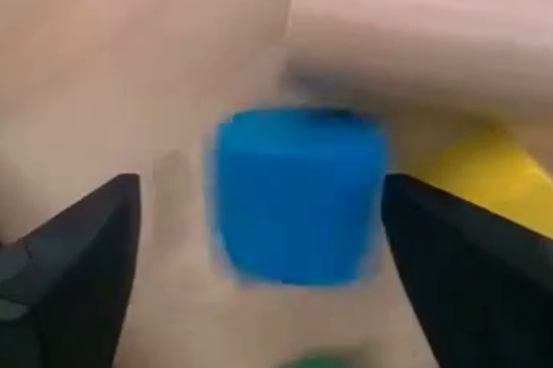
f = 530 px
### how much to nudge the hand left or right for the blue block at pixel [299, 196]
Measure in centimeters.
right by 0.8 cm

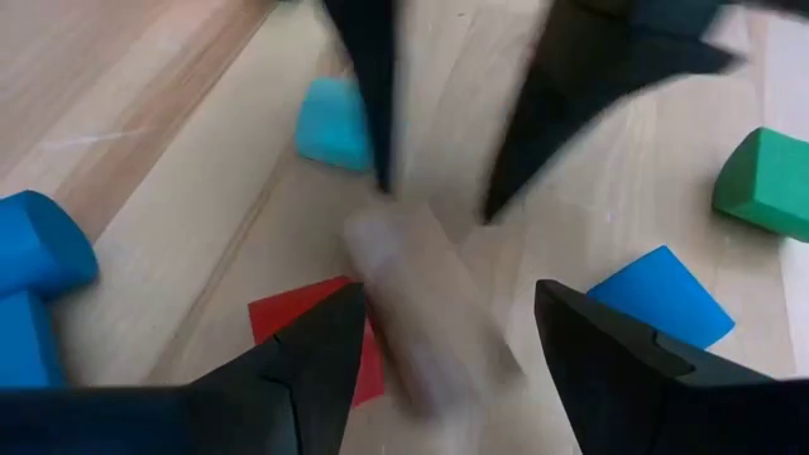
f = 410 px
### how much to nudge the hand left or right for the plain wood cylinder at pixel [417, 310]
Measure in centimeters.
left by 0.7 cm

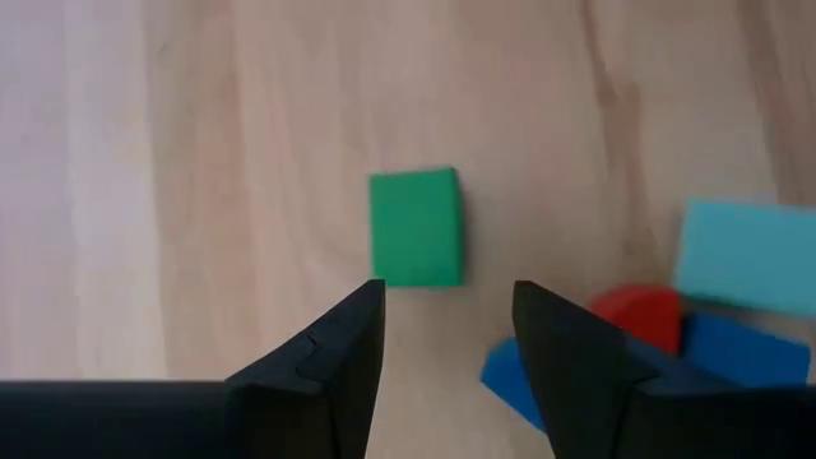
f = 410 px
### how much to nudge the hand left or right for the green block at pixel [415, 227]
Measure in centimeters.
left by 0.9 cm

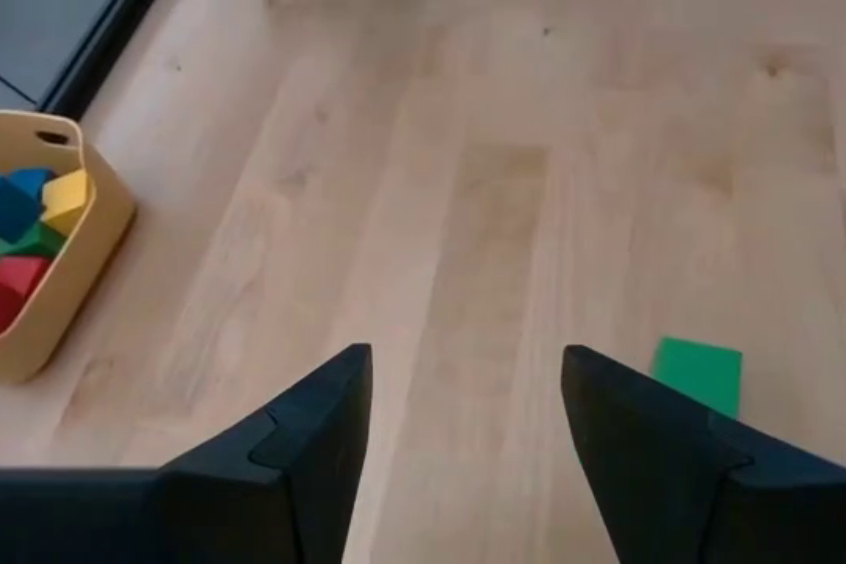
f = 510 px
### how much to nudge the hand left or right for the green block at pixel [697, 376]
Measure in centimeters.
right by 9.9 cm

